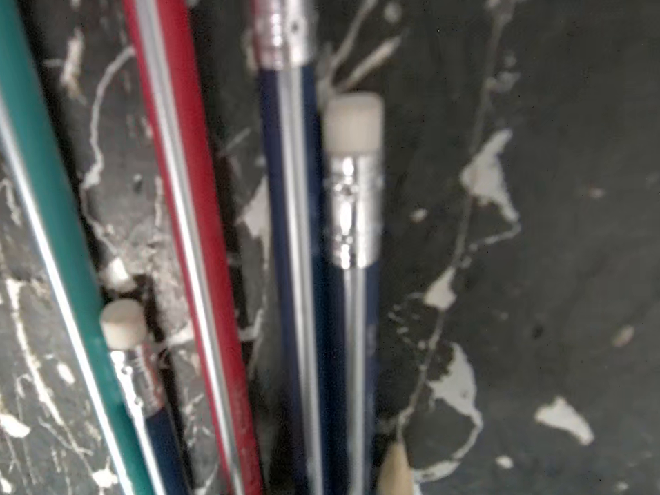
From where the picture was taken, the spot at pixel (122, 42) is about 5.7 centimetres away.
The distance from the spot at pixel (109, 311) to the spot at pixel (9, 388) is 3.7 centimetres.
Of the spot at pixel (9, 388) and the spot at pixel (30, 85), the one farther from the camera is the spot at pixel (9, 388).
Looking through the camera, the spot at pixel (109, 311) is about 7.1 centimetres away.
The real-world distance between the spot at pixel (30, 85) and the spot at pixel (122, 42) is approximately 1.4 centimetres.
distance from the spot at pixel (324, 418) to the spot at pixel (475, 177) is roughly 4.2 centimetres
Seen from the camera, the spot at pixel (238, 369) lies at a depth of 7.5 centimetres.
